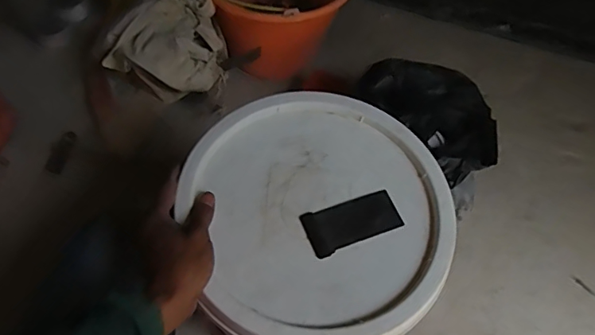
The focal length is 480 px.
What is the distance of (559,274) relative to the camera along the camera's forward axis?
904mm

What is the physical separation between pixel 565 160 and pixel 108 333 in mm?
949

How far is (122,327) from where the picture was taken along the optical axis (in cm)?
40.1

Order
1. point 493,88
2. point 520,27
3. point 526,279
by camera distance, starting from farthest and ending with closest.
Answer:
1. point 520,27
2. point 493,88
3. point 526,279

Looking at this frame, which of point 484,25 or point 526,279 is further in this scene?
point 484,25

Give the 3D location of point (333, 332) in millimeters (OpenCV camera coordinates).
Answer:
(35, 159, 460)

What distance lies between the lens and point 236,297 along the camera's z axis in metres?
0.475

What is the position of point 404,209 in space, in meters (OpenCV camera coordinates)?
(0.118, 0.048, 0.542)

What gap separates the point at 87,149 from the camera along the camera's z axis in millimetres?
955

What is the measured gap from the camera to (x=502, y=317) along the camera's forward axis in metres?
0.864

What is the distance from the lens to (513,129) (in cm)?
105.4

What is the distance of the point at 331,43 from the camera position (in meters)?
1.269

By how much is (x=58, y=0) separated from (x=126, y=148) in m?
0.443

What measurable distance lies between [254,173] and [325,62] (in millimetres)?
792

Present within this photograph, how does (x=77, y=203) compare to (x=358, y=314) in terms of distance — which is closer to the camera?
(x=358, y=314)

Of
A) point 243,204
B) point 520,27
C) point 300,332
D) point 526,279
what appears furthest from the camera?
point 520,27

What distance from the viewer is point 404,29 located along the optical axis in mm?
1217

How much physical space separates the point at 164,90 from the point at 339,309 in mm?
599

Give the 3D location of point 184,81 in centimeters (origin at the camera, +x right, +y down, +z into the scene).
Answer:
(-20.9, -15.7, 89.4)

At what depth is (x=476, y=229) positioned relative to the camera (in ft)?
3.030

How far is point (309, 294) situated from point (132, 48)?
1.987 ft

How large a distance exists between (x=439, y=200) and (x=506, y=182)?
1.650 feet

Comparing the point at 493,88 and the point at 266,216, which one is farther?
the point at 493,88
